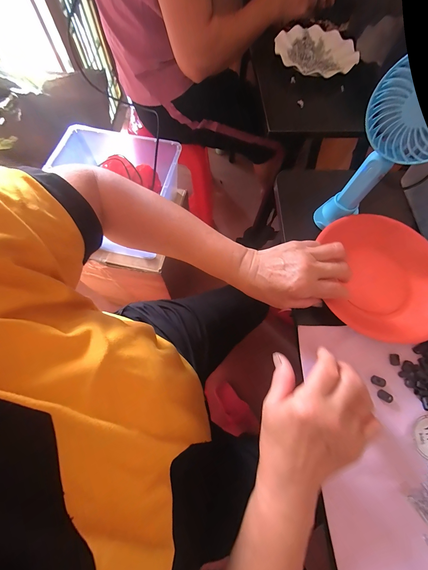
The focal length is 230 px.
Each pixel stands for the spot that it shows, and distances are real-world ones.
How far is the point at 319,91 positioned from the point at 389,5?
0.837 ft

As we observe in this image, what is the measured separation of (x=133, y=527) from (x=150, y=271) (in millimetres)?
513

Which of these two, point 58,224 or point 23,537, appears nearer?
point 23,537

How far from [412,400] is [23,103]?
4.168 ft

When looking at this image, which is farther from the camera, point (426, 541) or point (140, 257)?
point (140, 257)

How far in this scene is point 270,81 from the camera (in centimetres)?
53.1

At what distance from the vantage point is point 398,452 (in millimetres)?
271

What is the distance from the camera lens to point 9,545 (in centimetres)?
10.9

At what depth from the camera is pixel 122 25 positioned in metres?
0.54

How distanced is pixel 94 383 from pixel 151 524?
0.388 feet

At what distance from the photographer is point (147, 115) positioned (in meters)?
0.74

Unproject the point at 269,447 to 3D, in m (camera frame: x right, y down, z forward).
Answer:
(0.055, 0.161, 0.231)

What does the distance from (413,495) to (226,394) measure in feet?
2.46

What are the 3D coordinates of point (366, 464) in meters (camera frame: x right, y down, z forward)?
(0.177, 0.208, 0.269)

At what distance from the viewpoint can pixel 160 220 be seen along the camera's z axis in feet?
0.98

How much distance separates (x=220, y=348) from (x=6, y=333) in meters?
0.45

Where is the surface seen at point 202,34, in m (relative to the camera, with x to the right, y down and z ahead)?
(-0.023, -0.502, 0.467)

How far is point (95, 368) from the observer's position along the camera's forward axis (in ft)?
0.57

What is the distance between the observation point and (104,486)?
15.4 cm

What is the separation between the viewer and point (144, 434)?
7.50 inches

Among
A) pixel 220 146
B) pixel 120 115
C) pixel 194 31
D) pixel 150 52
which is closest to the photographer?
pixel 194 31

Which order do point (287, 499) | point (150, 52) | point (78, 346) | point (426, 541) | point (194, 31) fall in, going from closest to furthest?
point (78, 346), point (287, 499), point (426, 541), point (194, 31), point (150, 52)
